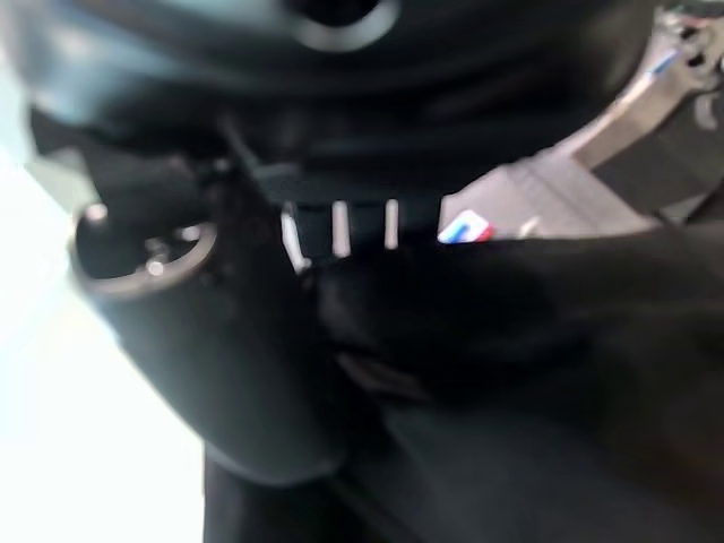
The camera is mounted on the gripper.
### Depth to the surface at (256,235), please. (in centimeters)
6.3 centimeters

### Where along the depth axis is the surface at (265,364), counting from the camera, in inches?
2.6 inches

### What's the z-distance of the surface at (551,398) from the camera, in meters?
0.077 meters

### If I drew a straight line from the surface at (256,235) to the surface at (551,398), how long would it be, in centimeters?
7.3 centimeters

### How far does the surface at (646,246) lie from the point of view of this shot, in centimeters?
9.8 centimeters

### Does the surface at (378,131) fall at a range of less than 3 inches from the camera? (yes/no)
yes

